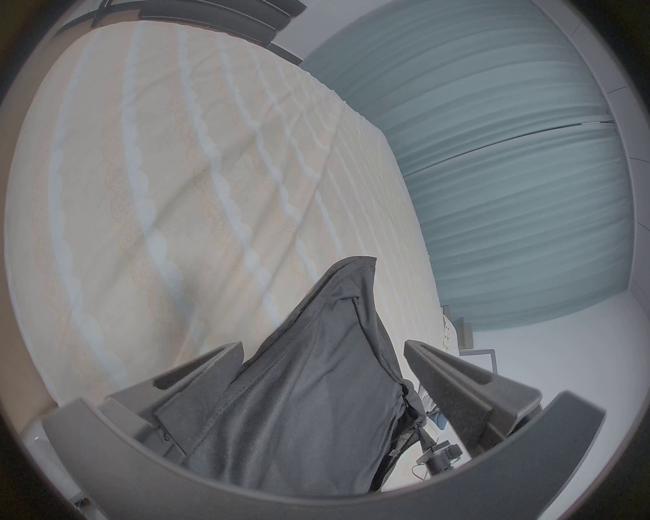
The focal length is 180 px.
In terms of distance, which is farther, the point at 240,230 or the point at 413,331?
the point at 413,331

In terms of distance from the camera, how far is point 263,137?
0.658 ft

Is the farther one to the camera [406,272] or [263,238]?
[406,272]

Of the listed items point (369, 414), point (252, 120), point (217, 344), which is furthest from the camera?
point (369, 414)

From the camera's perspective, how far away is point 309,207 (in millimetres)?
241

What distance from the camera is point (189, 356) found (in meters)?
0.104

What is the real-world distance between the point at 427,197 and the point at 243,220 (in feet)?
4.864

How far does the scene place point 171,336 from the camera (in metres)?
0.098

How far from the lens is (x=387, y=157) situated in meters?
0.834

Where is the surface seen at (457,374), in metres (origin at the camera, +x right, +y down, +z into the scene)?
(0.052, 0.045, 0.050)

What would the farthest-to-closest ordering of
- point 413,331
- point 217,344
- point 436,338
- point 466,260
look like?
1. point 466,260
2. point 436,338
3. point 413,331
4. point 217,344

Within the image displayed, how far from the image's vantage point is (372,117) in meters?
1.191

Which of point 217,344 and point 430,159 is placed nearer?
point 217,344

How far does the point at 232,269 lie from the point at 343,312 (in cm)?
16.6

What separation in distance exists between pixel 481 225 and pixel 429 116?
936mm

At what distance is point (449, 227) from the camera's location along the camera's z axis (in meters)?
1.229

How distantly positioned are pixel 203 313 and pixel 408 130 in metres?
1.622

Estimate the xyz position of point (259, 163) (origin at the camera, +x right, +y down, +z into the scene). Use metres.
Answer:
(-0.079, -0.117, 0.190)

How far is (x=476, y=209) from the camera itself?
3.485 ft

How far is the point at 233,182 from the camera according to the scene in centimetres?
16.2

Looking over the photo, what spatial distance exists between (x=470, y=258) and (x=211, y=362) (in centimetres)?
172.8

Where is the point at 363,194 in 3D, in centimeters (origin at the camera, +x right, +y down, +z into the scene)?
(9.5, -16.0, 41.0)

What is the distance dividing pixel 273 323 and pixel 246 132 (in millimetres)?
231
